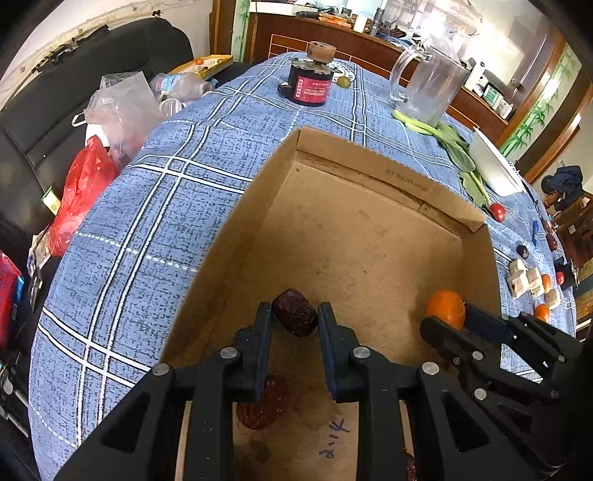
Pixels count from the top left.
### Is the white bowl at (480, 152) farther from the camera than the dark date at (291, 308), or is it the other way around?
Looks like the white bowl.

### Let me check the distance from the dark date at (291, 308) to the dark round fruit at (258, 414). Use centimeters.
It comes to 6.0 centimeters.

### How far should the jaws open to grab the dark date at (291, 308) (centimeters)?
Probably around 1.9 centimeters.

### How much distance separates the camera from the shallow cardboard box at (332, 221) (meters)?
Maybe 0.171 meters.

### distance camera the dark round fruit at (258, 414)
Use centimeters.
About 8.9 centimeters from the camera.

